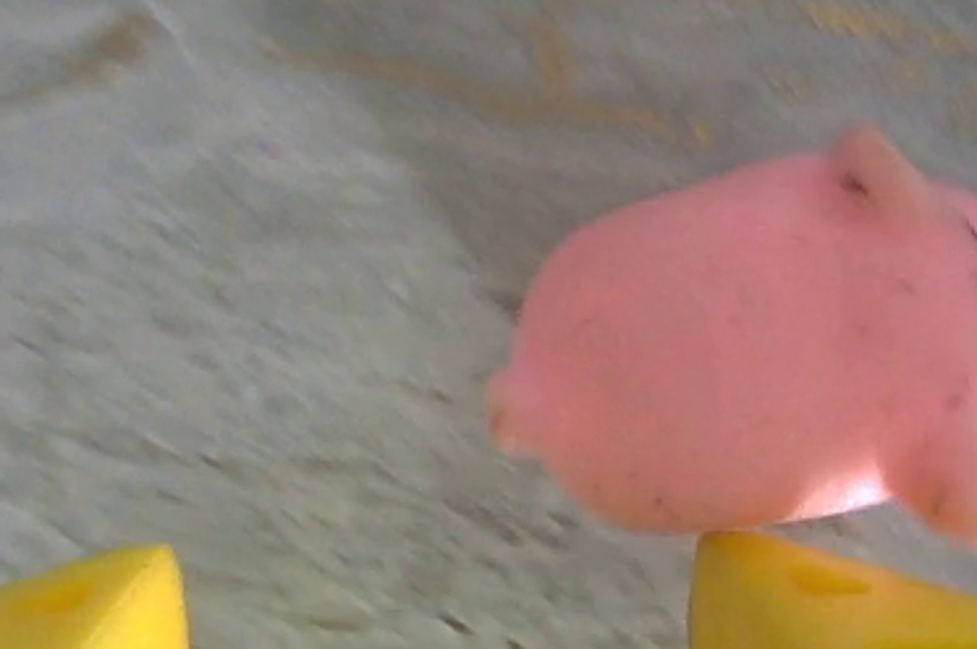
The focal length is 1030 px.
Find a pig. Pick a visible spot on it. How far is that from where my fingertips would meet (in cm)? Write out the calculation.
Where the fingertips would meet: at (439, 589), depth ≈ 9.3 cm
Pig: at (766, 346), depth ≈ 8.3 cm
Ahead = object depth - fingertip depth = 8.3 - 9.3 = -1.0 cm
Right of the fingertips ≈ 2.7 cm
Down from the fingertips ≈ -2.4 cm
Total distance = √(ahead² + right² + down²) = √((-1.0)² + 2.7² + (-2.4)²) = 3.7 cm
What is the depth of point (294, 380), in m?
0.109
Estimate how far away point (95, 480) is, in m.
0.110
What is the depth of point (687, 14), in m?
0.108
